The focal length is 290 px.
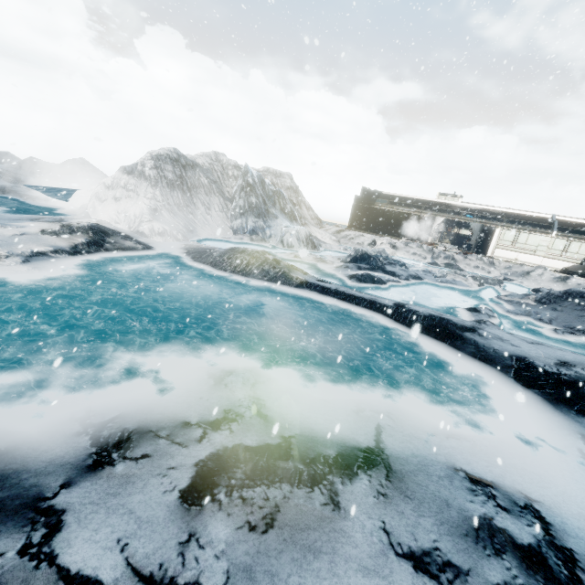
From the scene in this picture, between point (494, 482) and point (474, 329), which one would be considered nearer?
point (494, 482)

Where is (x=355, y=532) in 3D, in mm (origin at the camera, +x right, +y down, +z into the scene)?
(617, 2363, 2881)

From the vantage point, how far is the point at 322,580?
2477mm

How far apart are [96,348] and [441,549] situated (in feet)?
21.1

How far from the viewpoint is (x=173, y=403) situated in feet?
15.0

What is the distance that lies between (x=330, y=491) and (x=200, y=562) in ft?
4.71

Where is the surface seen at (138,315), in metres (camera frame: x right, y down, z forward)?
(-4.03, 0.61, 7.65)

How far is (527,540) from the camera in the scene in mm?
3186

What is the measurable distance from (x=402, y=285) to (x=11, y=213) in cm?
2155

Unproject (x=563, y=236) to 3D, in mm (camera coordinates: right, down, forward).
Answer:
(23063, -4784, 24891)

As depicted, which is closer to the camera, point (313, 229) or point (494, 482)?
point (494, 482)

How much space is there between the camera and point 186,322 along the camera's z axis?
7.75 meters

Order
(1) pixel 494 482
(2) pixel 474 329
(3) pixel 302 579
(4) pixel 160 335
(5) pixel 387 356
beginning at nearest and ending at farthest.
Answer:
(3) pixel 302 579
(1) pixel 494 482
(4) pixel 160 335
(5) pixel 387 356
(2) pixel 474 329

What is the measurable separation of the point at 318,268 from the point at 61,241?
36.7ft

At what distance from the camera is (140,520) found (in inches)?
108

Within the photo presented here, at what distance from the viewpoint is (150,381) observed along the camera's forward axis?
5.10 meters

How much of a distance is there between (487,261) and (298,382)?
2550 cm

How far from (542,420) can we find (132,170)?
21.5m

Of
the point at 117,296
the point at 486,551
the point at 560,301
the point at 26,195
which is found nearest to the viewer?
the point at 486,551

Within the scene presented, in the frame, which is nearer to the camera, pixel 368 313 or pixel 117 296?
pixel 117 296

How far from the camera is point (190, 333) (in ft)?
23.7

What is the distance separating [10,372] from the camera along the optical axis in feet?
16.2

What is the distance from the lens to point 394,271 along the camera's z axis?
16.9 meters
